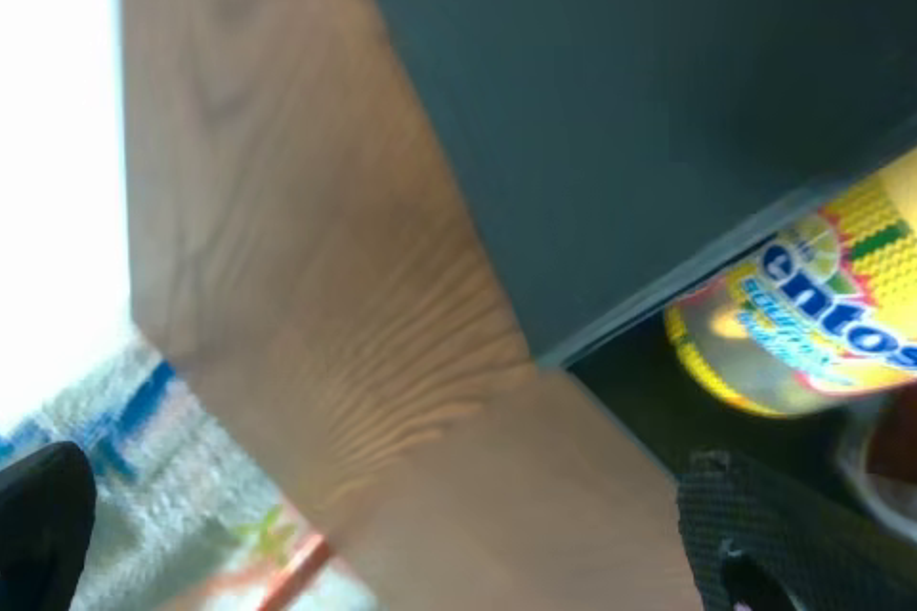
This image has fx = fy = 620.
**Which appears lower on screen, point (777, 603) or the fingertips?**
point (777, 603)

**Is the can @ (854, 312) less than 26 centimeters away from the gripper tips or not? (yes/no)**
yes

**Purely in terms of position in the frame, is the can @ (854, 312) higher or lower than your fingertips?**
higher

